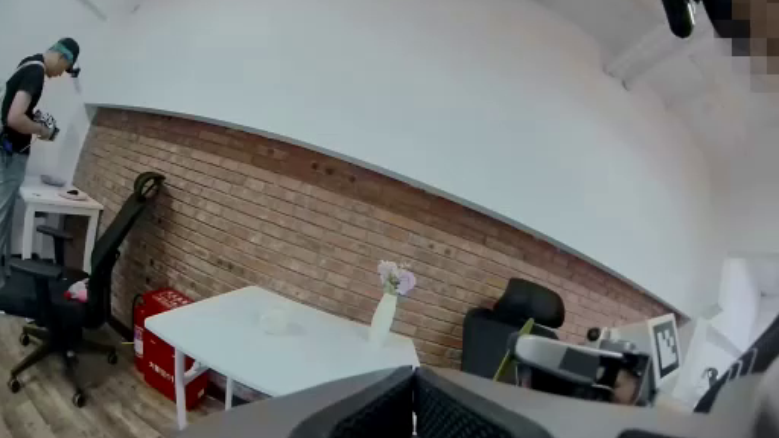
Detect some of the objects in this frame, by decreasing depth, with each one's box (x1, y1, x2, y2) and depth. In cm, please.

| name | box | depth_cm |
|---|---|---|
| black office chair | [461, 278, 564, 379] | 93.0 |
| white vase | [368, 292, 397, 345] | 85.8 |
| pink flower | [397, 269, 417, 295] | 82.3 |
| small white table | [145, 286, 418, 429] | 58.8 |

